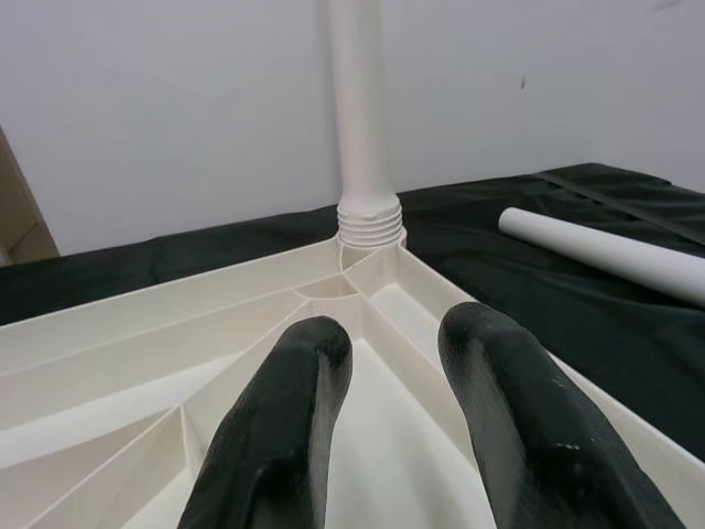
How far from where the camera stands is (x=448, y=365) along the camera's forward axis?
0.10 metres

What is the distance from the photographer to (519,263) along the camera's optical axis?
327mm

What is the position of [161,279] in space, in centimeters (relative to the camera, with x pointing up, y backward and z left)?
(-0.9, -33.6, 14.8)

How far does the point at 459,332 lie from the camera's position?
88mm

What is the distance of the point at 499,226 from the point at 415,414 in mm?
239

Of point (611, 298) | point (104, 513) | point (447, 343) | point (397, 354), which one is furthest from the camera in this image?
point (611, 298)

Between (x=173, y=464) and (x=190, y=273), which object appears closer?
(x=173, y=464)

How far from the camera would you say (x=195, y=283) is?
0.26 m

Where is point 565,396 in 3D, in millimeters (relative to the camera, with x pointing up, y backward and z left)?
(-18, -64, -30)

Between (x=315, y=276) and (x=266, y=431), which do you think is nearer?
(x=266, y=431)

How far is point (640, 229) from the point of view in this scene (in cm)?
37.8

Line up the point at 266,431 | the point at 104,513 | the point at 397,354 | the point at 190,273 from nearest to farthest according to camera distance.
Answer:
the point at 266,431 < the point at 104,513 < the point at 397,354 < the point at 190,273

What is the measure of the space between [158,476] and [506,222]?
31.0 centimetres

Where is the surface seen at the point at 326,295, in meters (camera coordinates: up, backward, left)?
(-0.017, -0.265, 0.017)

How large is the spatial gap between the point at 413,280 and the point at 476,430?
20.0 cm

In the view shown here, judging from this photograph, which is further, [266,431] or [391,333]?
[391,333]

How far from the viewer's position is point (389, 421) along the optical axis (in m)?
0.19

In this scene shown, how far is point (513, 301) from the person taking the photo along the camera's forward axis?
0.914ft

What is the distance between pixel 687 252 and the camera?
0.34 m

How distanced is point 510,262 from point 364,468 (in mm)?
210

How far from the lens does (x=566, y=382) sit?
67mm

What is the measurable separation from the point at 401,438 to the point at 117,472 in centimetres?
10.7
